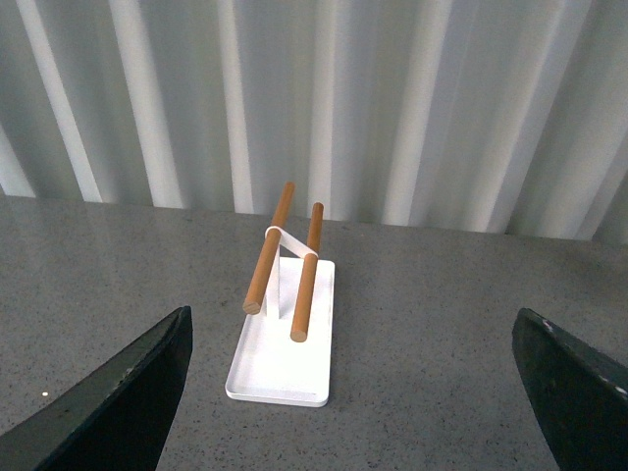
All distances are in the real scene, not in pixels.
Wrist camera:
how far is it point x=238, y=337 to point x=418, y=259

My estimate is 31.7 cm.

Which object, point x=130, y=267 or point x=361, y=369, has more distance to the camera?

Point x=130, y=267 is the farther one.

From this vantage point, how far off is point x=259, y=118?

The camera is 64.2 cm from point x=259, y=118.

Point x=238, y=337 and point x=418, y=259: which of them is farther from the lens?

Point x=418, y=259 is the farther one.

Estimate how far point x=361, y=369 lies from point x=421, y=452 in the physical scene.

The distance is about 10.5 cm.

